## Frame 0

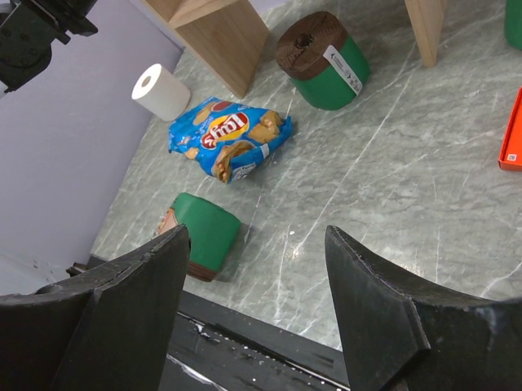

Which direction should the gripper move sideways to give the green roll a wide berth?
Left

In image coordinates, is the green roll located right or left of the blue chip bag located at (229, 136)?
Right

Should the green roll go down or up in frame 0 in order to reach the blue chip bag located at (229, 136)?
Down

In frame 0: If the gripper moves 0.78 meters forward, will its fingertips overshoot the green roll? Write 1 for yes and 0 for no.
1

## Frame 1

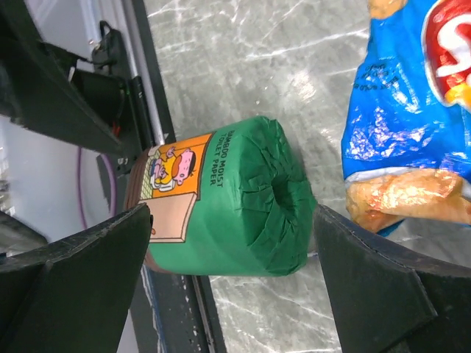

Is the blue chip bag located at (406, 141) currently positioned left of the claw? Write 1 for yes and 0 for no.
0

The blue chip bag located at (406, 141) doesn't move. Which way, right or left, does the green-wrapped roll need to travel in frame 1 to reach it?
Right

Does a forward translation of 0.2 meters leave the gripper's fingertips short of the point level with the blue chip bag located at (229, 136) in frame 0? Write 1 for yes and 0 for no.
1

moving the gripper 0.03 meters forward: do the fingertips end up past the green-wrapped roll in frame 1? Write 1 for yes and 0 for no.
1

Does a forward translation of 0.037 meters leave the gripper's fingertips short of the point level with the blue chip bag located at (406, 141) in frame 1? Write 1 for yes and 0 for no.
0

